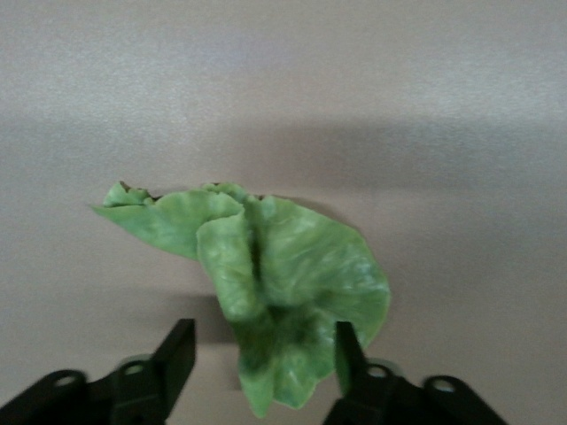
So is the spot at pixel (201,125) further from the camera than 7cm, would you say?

Yes.

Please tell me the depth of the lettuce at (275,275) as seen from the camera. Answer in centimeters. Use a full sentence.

The distance between the camera and the lettuce at (275,275) comes out to 15.9cm.

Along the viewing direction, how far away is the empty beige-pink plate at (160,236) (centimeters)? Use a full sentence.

No empty beige-pink plate in view, so I can't say.

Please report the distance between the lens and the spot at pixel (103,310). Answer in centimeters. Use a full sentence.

By my estimate, the spot at pixel (103,310) is 17.2cm from the camera.

